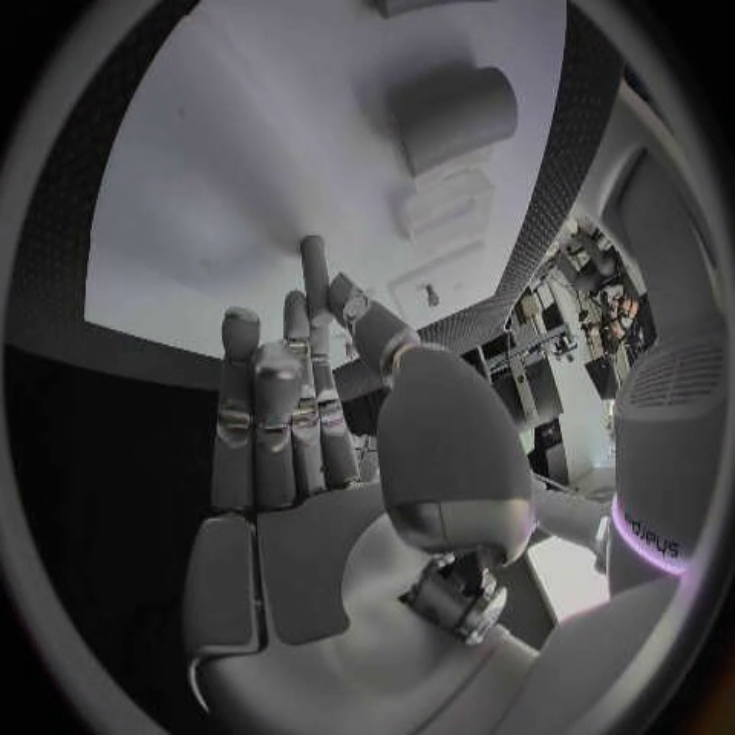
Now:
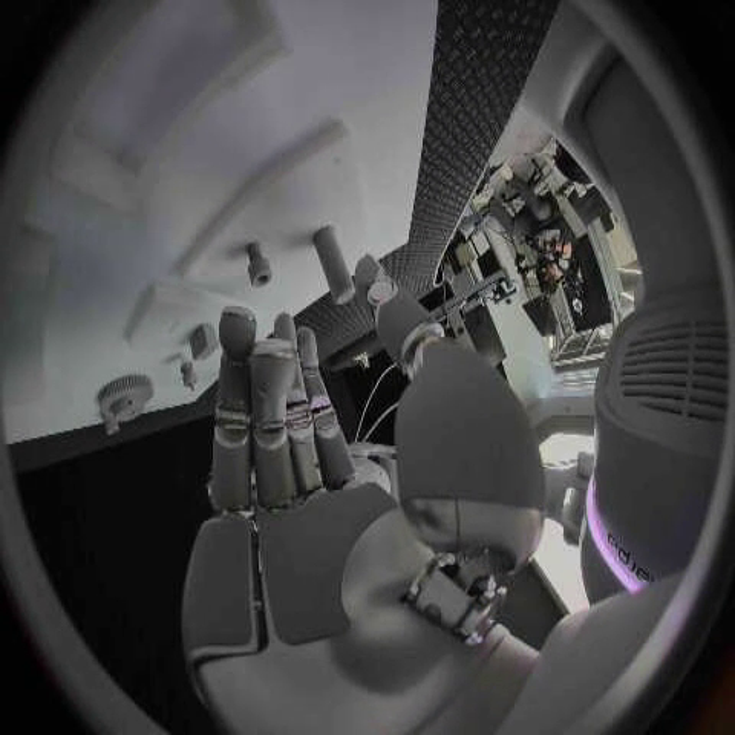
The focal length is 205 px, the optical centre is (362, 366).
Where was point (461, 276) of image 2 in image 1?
[525, 327]
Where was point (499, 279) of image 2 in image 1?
[562, 333]
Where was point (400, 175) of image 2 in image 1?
[503, 246]
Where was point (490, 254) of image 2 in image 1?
[554, 308]
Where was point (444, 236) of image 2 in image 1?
[520, 287]
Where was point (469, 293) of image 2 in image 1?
[532, 344]
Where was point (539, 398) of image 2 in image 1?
[594, 466]
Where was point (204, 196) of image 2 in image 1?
[419, 237]
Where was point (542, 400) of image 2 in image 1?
[597, 468]
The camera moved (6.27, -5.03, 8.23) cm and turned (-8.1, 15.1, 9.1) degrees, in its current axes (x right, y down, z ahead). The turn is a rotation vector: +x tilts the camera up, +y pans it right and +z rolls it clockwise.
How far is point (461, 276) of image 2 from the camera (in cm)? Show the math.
Same point in image 1: (525, 327)
Lens distortion: too large to triangulate
Depth by eye ≈ 125.8 cm
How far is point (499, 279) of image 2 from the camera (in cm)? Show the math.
Same point in image 1: (562, 333)
Lens distortion: too large to triangulate
Depth by eye ≈ 104.3 cm
